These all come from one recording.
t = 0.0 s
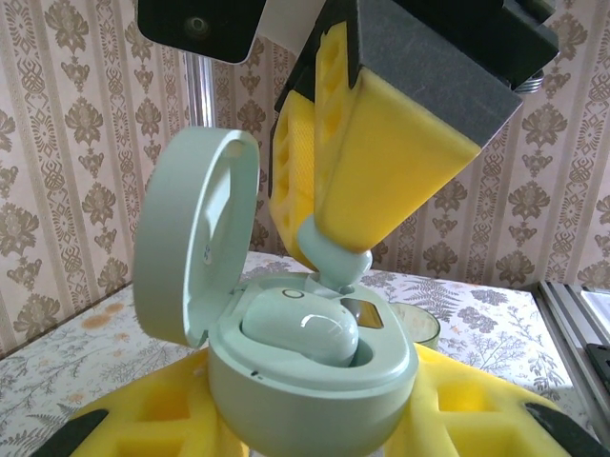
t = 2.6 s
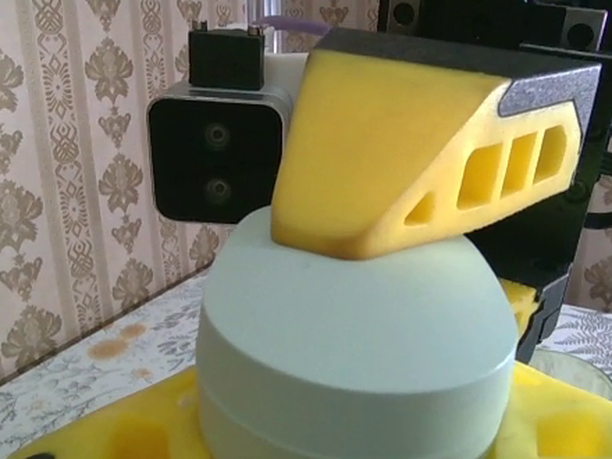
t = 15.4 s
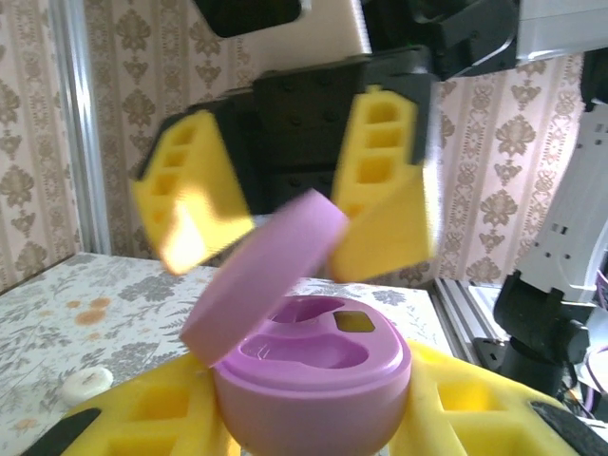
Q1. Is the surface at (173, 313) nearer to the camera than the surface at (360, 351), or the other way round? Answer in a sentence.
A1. The surface at (360, 351) is in front.

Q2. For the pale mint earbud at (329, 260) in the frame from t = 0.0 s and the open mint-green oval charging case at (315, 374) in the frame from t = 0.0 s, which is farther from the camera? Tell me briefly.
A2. The pale mint earbud.

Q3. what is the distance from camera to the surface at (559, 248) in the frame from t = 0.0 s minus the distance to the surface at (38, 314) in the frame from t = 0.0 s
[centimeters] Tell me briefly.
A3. 14.1 cm more distance.

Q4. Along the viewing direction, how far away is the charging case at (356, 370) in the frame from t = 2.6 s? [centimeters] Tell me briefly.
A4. 5.8 cm from the camera.

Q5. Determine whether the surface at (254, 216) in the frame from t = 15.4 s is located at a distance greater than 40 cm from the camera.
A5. No

